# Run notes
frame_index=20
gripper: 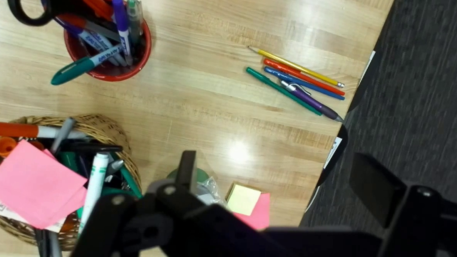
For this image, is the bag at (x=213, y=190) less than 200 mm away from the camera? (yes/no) No.
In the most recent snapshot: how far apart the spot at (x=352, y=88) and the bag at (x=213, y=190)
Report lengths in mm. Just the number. 285
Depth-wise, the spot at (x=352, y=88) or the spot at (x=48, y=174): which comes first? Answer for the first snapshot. spot at (x=48, y=174)
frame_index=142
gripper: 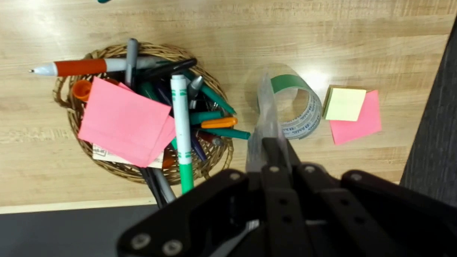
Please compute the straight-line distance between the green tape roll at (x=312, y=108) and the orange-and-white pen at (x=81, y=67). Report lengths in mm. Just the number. 300
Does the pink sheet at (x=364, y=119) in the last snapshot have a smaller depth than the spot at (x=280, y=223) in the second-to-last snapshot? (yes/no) Yes.
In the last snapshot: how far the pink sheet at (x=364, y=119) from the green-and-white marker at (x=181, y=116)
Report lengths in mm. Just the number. 313
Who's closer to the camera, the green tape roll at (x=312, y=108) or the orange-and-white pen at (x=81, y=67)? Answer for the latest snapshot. orange-and-white pen
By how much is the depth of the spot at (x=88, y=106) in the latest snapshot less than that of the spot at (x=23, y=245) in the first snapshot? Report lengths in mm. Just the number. 190
